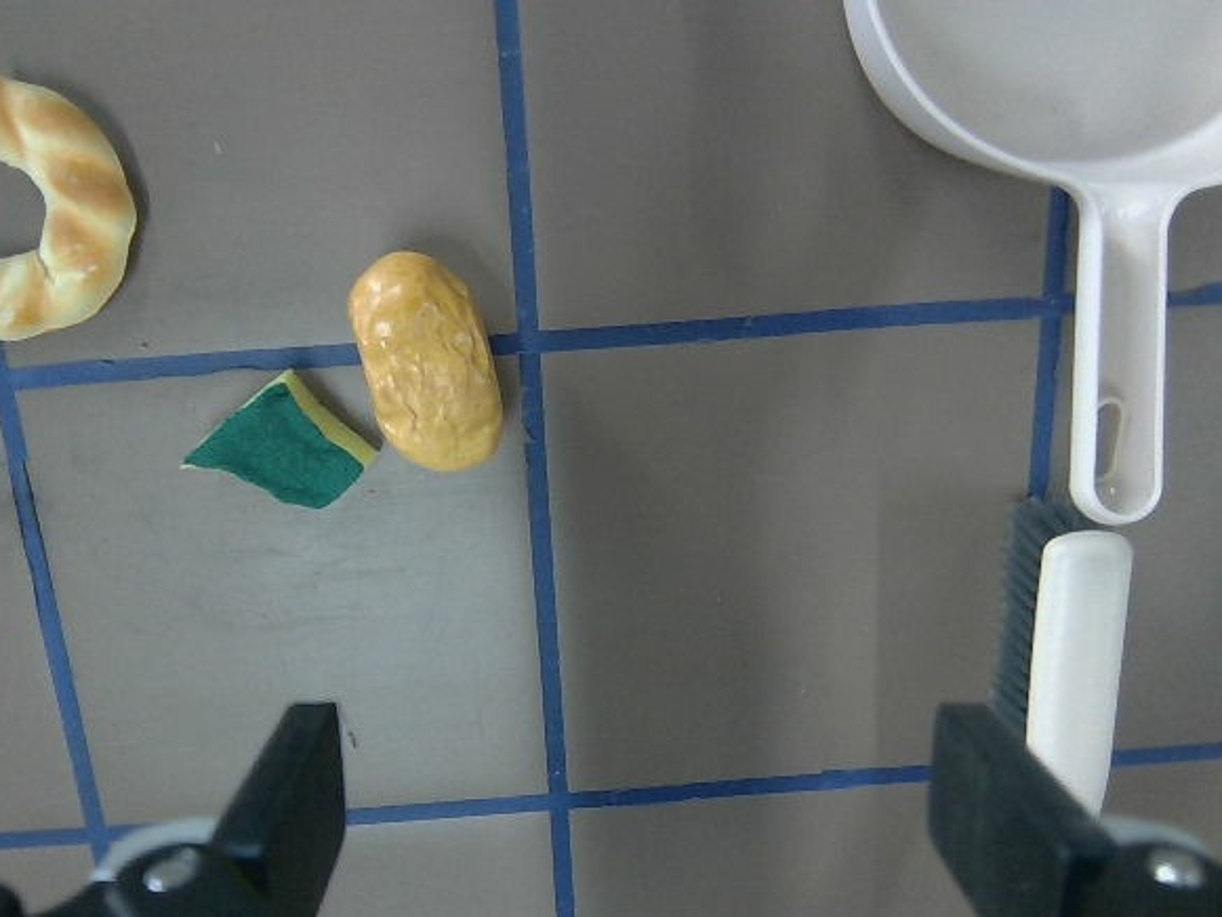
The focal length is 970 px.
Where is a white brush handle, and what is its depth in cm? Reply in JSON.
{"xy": [1084, 566], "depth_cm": 41.1}
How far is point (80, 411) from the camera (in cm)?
43.7
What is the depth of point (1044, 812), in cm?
11.0
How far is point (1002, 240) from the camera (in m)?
0.440
